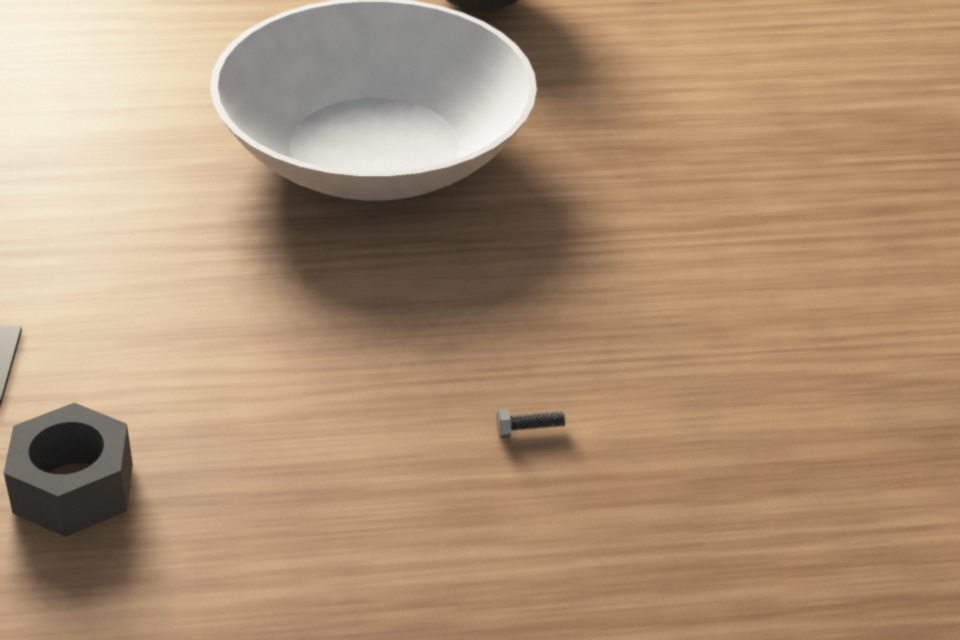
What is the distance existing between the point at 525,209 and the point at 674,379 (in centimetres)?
11.7

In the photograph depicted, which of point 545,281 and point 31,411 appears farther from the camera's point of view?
point 545,281

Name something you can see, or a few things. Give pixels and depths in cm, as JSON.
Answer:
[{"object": "bolt", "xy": [527, 421], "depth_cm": 59.5}, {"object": "nut", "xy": [62, 447], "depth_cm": 57.3}]

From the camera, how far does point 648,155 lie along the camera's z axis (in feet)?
2.411

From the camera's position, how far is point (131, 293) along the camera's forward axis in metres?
0.650

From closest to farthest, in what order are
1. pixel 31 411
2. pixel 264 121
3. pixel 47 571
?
pixel 47 571 < pixel 31 411 < pixel 264 121

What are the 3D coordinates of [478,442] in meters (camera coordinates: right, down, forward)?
(-0.001, 0.044, 0.595)

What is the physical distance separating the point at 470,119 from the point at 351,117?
54mm

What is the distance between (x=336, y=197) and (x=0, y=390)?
6.72 inches

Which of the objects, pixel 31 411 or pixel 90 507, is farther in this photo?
pixel 31 411

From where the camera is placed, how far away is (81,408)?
57.2 cm

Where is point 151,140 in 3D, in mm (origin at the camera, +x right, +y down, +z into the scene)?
(-145, -79, 729)

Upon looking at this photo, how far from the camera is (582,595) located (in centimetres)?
54.3

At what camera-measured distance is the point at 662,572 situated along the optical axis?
0.552 metres

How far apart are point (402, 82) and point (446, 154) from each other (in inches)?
2.10

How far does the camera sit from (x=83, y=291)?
0.650 meters

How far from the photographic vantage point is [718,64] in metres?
0.795

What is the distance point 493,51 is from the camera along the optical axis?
737mm
